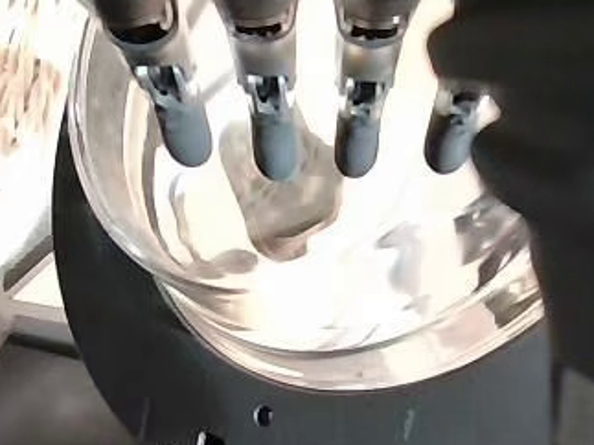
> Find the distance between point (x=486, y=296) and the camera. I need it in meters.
It's 0.252 meters away.
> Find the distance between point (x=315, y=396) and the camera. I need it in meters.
It's 0.283 meters away.
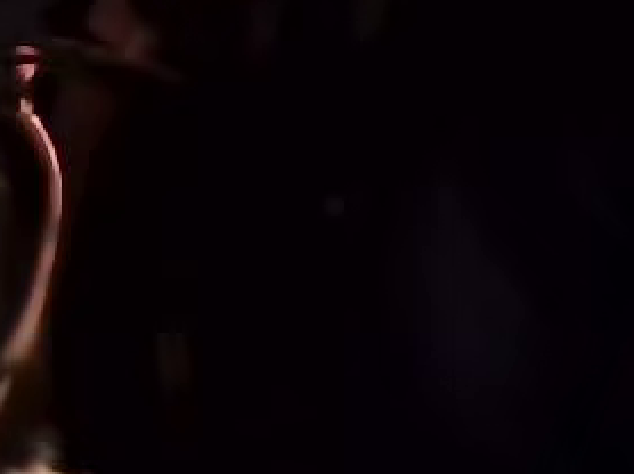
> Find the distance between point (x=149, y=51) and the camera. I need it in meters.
It's 0.115 meters away.
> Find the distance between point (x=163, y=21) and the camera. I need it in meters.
It's 0.104 meters away.
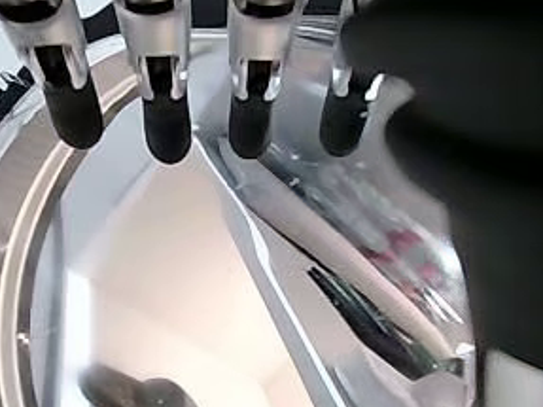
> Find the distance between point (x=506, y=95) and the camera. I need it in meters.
It's 0.059 meters away.
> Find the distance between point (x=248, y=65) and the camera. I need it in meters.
It's 0.158 meters away.
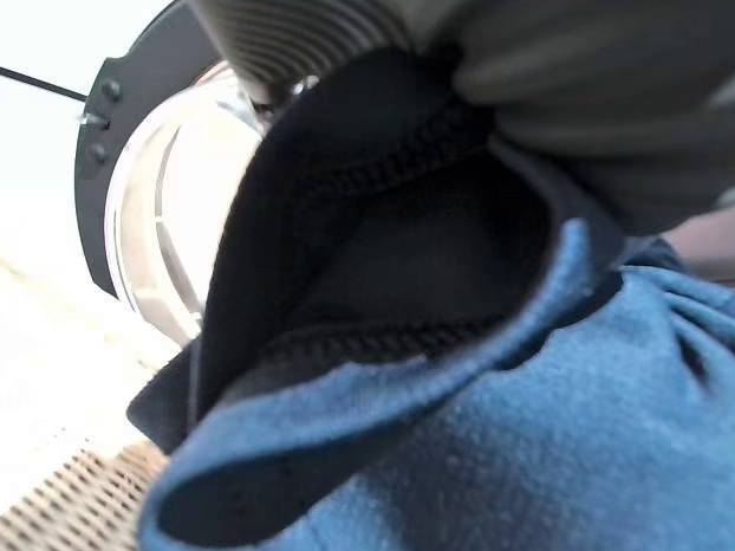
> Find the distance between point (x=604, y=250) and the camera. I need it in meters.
It's 0.062 meters away.
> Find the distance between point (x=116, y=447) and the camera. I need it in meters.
It's 0.204 meters away.
